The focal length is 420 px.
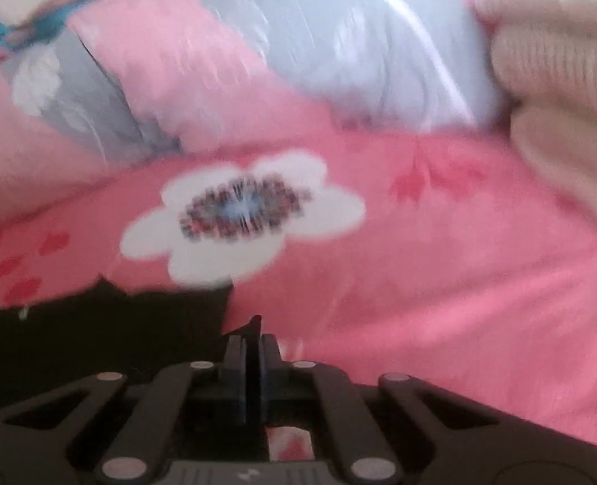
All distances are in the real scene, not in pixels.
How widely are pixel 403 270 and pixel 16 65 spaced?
602 mm

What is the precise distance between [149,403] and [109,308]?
255mm

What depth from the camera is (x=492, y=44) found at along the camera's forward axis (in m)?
0.407

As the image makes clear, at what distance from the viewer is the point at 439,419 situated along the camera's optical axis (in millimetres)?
78

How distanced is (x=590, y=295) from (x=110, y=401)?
29.5 cm

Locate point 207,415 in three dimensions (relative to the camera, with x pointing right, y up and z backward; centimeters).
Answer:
(-2.0, -3.9, -8.8)

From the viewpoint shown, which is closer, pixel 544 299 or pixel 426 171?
pixel 544 299

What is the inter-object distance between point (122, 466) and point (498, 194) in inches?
16.10

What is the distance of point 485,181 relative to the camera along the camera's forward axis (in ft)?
1.349

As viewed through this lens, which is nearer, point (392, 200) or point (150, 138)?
point (392, 200)

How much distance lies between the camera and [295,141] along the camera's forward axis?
1.802ft

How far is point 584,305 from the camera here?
23.5 cm

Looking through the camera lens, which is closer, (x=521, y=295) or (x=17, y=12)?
(x=521, y=295)

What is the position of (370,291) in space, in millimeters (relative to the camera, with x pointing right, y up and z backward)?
(50, -34, -290)

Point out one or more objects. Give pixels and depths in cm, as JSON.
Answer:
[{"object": "black garment", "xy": [14, 346], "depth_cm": 27.9}]

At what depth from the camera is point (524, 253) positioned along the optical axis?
299 mm

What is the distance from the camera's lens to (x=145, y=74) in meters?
0.468

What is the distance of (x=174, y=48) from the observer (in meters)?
0.452
